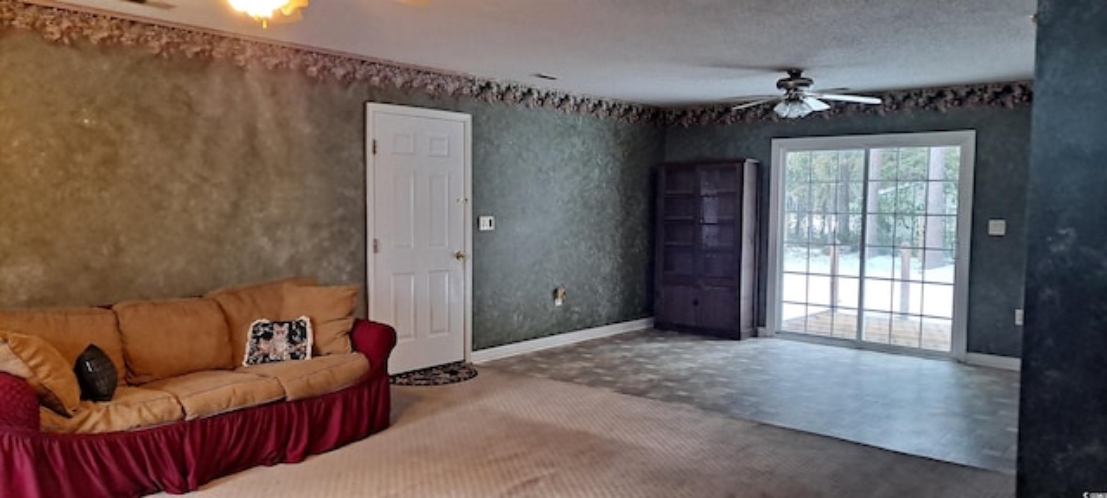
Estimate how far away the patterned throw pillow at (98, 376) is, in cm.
349.6
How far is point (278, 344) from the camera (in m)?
4.363
